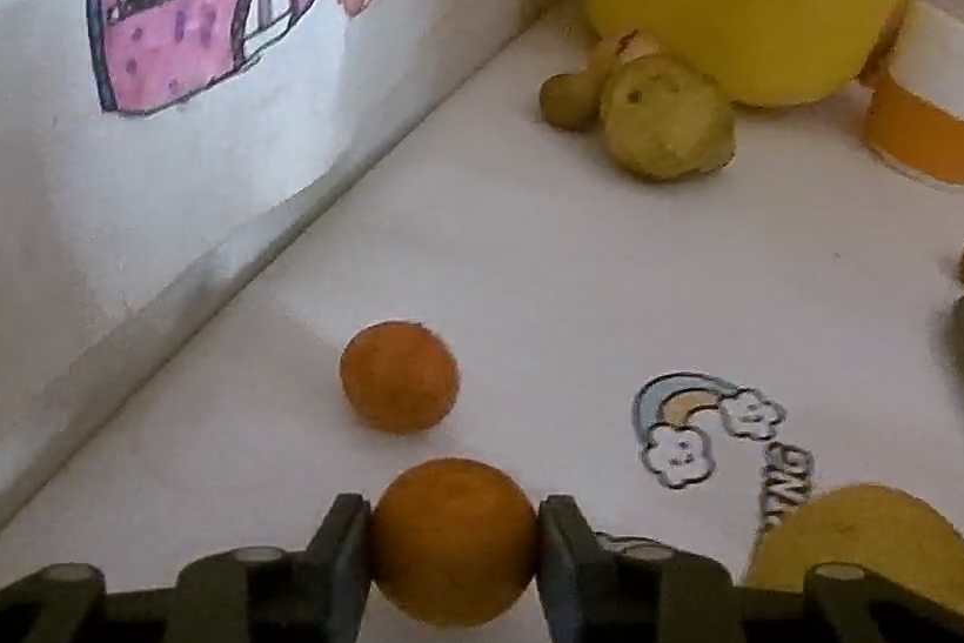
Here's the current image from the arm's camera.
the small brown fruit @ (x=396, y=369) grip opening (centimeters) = 2.8
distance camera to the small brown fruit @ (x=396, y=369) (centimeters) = 20.4
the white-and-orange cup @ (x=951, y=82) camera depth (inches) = 15.7
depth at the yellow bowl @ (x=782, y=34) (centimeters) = 38.9
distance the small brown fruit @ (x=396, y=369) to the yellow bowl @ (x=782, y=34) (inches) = 11.5
